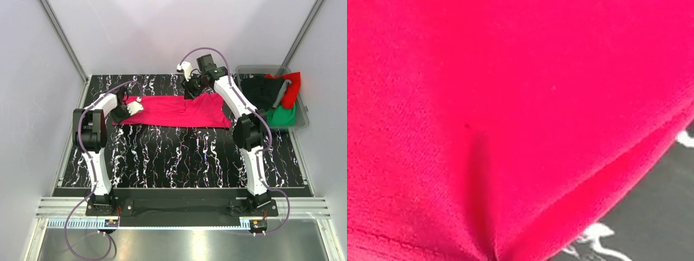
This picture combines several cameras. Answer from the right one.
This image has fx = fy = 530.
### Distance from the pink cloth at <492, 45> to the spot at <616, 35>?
Straight-line distance, the spot at <616, 35> to the pink cloth at <492, 45>: 0.9 in.

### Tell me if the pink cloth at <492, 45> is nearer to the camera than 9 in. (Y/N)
Y

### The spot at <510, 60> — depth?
The spot at <510, 60> lies at roughly 4.2 in from the camera.

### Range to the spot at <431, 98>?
The spot at <431, 98> appears at a camera distance of 4.5 in.

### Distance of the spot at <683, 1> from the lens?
From the viewpoint of this photo, the spot at <683, 1> is 3.7 in away.

